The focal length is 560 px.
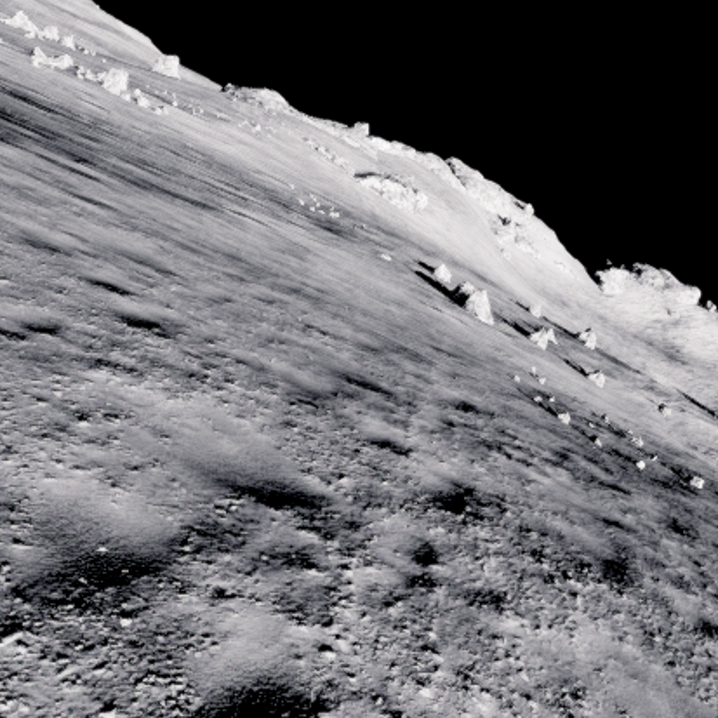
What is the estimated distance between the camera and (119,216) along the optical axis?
11.0 meters

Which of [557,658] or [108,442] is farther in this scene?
[557,658]

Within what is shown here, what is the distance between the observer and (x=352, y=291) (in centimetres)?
1673

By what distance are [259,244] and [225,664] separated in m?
14.6

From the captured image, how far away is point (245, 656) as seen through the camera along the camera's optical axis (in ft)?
9.65

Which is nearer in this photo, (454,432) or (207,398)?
(207,398)

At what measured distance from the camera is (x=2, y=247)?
656 cm

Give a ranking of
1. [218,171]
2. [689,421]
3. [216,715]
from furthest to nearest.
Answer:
[689,421]
[218,171]
[216,715]

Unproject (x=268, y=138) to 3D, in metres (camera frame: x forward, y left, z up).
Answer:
(54.27, 8.80, 21.18)

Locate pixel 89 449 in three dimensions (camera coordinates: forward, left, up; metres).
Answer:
(3.89, 1.94, -0.65)

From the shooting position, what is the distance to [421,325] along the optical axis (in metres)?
17.1

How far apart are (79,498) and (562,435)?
10833mm

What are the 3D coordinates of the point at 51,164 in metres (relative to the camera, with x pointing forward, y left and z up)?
(12.50, 6.97, 4.39)

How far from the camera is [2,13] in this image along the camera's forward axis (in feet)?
251

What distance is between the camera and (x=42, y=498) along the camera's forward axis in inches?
128

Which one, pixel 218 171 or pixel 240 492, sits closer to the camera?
pixel 240 492

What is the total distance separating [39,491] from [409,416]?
18.0 ft

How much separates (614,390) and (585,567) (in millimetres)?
25950

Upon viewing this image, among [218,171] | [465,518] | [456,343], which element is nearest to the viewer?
[465,518]

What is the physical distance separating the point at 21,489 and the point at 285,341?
552 centimetres

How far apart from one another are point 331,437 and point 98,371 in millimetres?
2467

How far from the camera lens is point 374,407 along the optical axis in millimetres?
7688

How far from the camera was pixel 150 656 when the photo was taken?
2665 millimetres
